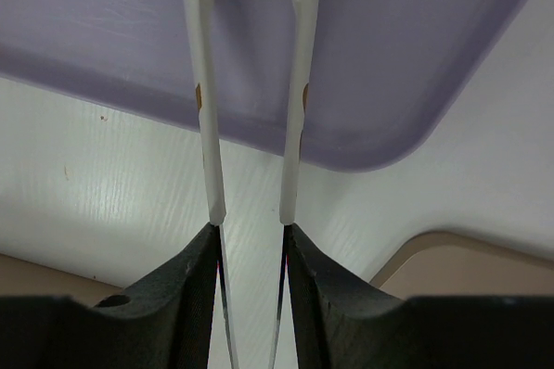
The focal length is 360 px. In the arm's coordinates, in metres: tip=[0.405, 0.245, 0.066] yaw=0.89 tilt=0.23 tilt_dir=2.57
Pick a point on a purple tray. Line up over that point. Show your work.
Purple tray: at (91, 27)
Where the gripper would land: (253, 155)
Offset right in the image ≈ -0.068 m
Offset up in the image ≈ 0.066 m
Image right, in the arm's axes = (cos(yaw), sin(yaw)) = (cos(0.89), sin(0.89)) = (0.629, 0.777)
Image up, in the arm's axes = (-sin(yaw), cos(yaw)) = (-0.777, 0.629)
Move = offset right × image right + offset up × image up = -0.068 × (0.629, 0.777) + 0.066 × (-0.777, 0.629) = (-0.094, -0.011) m
New position = tip + move = (0.405, 0.245) + (-0.094, -0.011) = (0.311, 0.234) m
Distance to move = √((-0.094)² + (-0.011)²) = 0.095 m
Lined up to begin with (within 0.02 m)? 0.095 ≥ 0.02, so no
